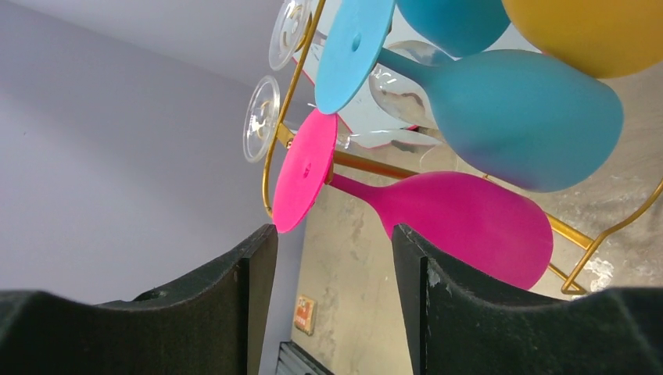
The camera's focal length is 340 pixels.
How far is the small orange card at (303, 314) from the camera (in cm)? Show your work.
Actual span ≈ 8.7 cm
Endpoints: (302, 331), (306, 297)
Span in the image = √((306 − 302)² + (331 − 297)²) = 34 px
Depth = focal length × actual span / span in the image = 340 × 8.7 / 34 = 87.0 cm
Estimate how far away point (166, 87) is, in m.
0.90
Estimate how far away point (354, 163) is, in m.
0.25
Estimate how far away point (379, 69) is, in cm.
29.7
